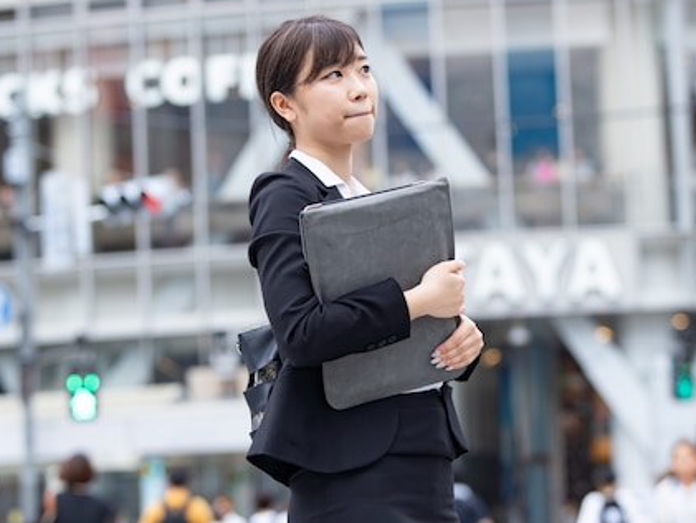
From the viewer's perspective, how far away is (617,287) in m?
35.1

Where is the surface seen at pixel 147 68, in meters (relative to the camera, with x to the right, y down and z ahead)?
(-3.67, -3.53, 36.78)

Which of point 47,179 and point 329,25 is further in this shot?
point 47,179

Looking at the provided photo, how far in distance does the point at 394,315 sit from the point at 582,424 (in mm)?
35887

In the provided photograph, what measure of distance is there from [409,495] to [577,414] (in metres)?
36.0

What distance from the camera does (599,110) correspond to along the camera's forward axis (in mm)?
35856

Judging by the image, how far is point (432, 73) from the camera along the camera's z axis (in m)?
36.0

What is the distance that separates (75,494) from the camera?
14568 millimetres

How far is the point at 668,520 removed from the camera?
16.1m

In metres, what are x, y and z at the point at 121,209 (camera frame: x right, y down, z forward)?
(-3.45, -0.79, 30.56)

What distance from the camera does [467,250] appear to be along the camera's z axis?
3514 centimetres

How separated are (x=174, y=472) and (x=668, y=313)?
1840 centimetres

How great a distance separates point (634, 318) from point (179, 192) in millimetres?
8454

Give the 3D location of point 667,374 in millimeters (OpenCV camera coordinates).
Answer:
(5546, 1968, 34946)

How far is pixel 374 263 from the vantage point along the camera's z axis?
386 cm

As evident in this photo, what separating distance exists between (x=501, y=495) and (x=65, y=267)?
971 cm

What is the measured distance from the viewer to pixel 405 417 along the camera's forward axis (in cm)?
391

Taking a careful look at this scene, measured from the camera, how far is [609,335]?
119 feet

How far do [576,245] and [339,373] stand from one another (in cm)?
3173

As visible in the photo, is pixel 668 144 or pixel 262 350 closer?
pixel 262 350

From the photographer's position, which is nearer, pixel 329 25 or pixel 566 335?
pixel 329 25
